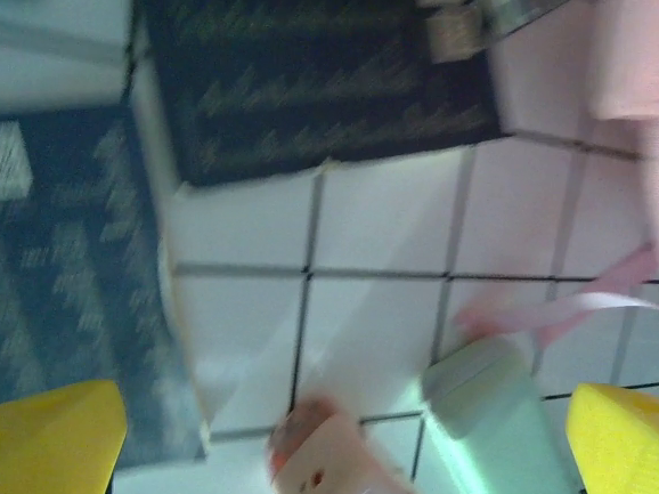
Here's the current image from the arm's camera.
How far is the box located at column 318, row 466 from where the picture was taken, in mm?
~231 mm
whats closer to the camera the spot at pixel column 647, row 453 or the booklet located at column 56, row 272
the spot at pixel column 647, row 453
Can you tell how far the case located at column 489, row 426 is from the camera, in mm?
~276 mm
